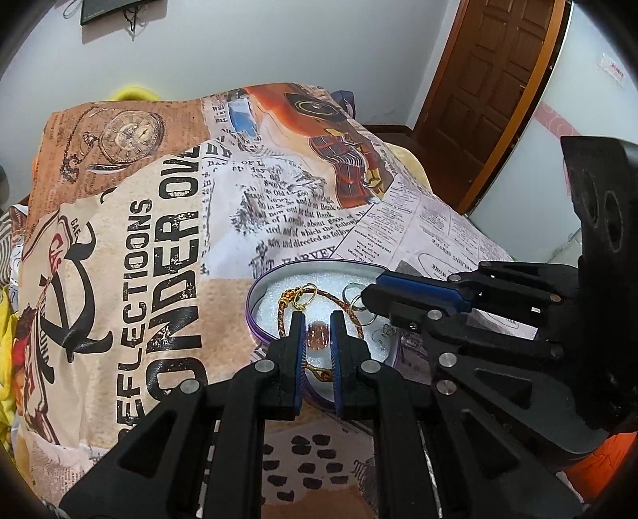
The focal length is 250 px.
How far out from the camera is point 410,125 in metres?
1.85

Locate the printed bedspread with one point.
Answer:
(160, 240)

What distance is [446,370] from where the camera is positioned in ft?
0.24

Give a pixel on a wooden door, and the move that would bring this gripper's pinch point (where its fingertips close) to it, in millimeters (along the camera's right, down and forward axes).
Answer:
(491, 80), offset (1186, -1256, 906)

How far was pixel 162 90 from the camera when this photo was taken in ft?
2.55

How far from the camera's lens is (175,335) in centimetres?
12.7

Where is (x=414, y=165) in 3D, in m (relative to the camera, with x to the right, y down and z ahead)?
(0.192, -0.187, 0.449)

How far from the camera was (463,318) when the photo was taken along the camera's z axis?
96mm

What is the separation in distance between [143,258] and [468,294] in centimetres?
22.7

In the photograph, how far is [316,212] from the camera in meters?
0.24

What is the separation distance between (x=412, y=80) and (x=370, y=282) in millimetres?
2075

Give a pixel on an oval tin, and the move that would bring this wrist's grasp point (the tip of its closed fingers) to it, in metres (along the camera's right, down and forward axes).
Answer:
(255, 288), offset (-0.039, -0.016, 0.015)

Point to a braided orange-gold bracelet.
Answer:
[280, 317]

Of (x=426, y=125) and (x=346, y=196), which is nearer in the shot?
(x=346, y=196)

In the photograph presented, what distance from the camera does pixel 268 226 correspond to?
0.20 metres

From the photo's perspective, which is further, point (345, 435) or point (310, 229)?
point (310, 229)

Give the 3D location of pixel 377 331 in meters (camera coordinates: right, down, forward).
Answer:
(0.037, 0.047, 0.148)

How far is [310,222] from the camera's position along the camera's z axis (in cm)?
23.3

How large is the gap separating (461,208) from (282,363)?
1.32m

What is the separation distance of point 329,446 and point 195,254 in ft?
0.54

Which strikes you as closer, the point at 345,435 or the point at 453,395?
the point at 453,395
